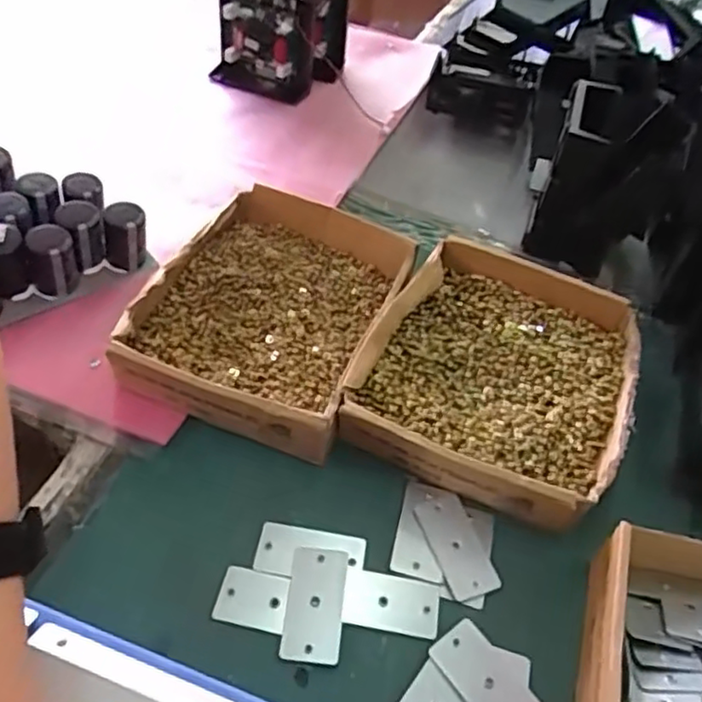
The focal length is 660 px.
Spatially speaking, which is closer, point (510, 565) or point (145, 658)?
point (145, 658)

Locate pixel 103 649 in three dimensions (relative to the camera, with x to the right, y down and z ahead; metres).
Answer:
(-0.115, 0.139, 0.305)

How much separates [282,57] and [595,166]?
1.440ft

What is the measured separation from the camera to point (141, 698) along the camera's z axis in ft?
0.949

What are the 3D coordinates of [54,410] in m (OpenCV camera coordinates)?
(-0.216, 0.043, 0.479)

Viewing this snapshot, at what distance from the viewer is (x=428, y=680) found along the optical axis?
386 millimetres

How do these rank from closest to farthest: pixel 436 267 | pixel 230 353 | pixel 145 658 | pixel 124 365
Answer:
pixel 145 658 → pixel 124 365 → pixel 230 353 → pixel 436 267

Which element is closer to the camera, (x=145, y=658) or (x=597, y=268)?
(x=145, y=658)

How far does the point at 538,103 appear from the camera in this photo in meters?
0.822

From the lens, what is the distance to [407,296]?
1.802ft

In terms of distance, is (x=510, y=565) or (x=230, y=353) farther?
(x=230, y=353)

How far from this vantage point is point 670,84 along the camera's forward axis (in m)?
0.791

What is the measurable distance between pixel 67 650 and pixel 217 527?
145 millimetres

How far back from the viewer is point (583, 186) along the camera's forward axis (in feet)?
2.001

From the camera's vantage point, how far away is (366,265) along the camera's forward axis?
0.600 meters

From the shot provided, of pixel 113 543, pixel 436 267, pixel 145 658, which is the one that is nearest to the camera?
pixel 145 658

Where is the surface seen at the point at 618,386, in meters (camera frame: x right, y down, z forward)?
(0.211, 0.028, 0.520)

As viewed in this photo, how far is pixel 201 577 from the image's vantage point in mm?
417

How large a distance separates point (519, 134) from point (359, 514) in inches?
22.58

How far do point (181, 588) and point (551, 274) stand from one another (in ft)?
1.278

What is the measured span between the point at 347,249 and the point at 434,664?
14.17 inches

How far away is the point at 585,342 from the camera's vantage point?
0.554 metres

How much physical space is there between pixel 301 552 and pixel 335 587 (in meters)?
0.033
